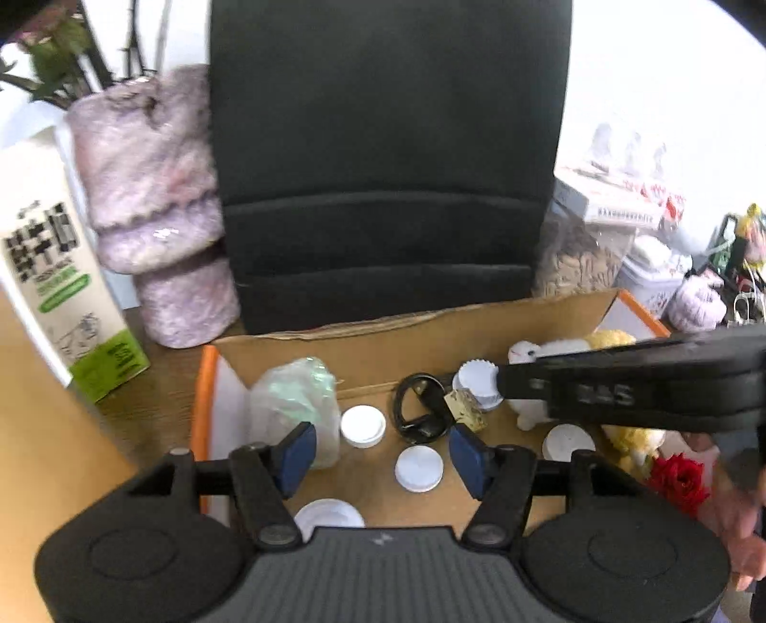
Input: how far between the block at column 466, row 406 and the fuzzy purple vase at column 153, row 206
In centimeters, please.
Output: Roughly 25.1 cm
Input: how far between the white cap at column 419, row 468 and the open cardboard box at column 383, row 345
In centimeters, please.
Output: Roughly 8.1 cm
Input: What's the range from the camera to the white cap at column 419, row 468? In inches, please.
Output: Roughly 8.1 in
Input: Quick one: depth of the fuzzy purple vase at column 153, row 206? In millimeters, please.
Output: Roughly 192 mm
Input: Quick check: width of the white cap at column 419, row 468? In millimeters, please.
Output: Roughly 31 mm
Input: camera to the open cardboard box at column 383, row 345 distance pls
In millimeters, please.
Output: Roughly 230 mm
